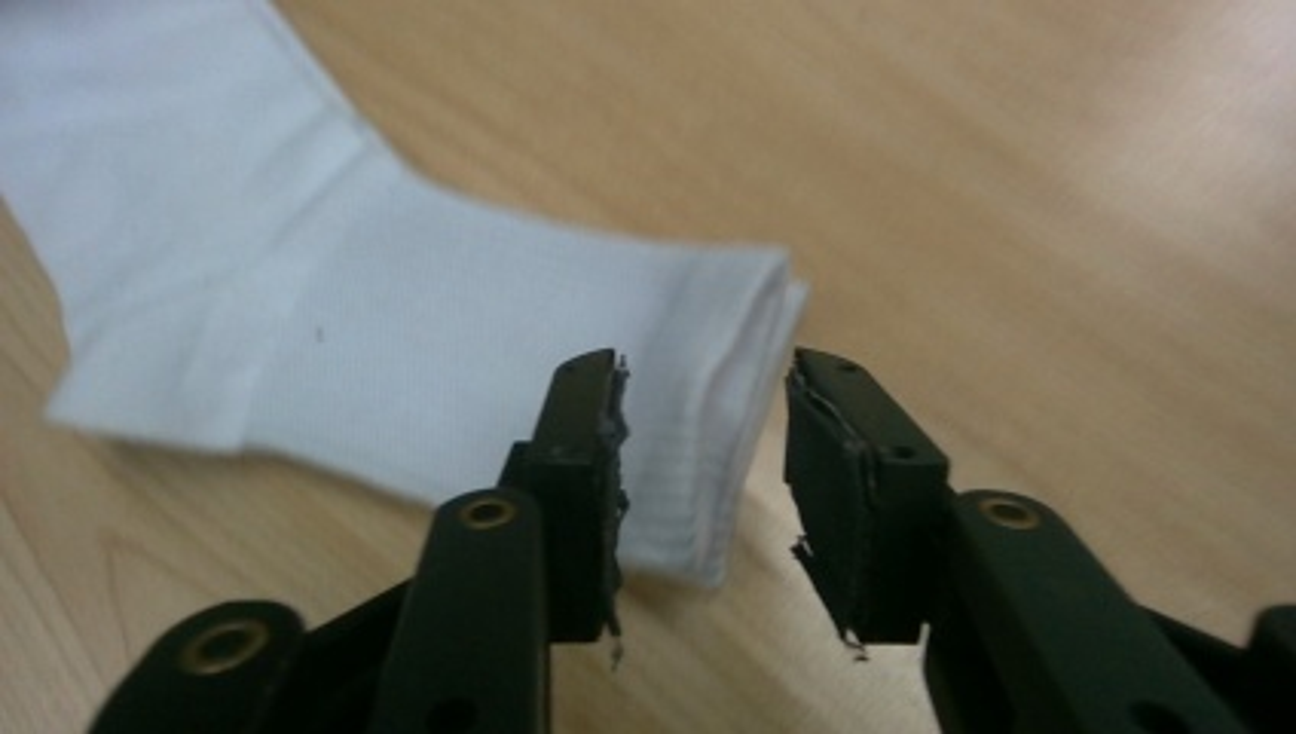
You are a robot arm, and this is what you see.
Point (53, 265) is 0 mm above the table.
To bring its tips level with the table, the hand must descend 34 mm.
